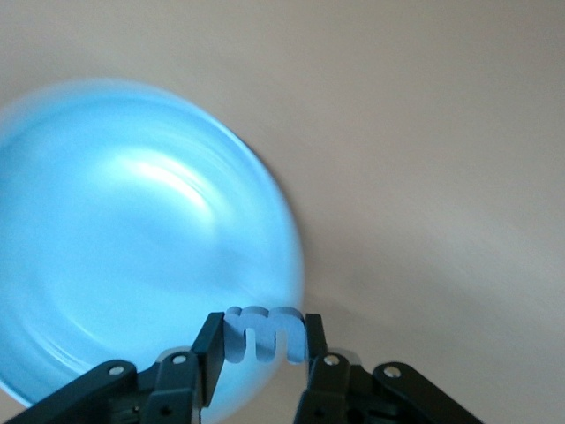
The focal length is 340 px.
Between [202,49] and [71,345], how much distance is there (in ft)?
0.65

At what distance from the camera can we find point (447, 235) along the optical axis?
211 millimetres

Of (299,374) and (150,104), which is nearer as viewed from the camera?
(150,104)

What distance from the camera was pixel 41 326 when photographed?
0.686ft

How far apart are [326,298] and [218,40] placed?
169 mm

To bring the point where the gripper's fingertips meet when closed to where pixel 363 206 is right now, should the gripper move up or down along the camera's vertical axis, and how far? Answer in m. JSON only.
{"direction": "up", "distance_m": 0.068}

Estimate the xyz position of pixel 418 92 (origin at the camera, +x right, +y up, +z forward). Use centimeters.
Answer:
(8.0, 7.4, 20.3)

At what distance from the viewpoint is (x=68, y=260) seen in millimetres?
206

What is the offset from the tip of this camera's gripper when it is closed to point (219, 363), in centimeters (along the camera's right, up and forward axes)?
(-1.8, -0.1, -1.7)

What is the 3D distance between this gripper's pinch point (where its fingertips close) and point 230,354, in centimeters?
1.9

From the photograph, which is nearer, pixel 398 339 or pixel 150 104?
pixel 150 104

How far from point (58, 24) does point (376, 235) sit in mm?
228

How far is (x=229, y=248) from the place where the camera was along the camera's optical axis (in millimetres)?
202

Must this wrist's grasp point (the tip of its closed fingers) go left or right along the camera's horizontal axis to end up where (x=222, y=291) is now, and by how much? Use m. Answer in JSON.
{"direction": "left", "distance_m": 0.028}

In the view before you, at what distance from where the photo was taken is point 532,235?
0.691ft

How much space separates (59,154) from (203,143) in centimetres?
8.5

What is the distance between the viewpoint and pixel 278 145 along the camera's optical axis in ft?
0.68

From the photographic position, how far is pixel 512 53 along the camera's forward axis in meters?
0.20

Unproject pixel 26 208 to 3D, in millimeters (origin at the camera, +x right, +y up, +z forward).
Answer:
(-152, 4, 200)

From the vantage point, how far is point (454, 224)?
0.21m

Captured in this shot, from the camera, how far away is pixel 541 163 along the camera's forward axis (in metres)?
0.21

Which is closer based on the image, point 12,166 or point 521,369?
point 12,166

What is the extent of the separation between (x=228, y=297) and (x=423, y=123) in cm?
15.7

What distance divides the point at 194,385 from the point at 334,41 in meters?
0.19

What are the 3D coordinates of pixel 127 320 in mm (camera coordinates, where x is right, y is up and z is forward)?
(-97, -64, 210)
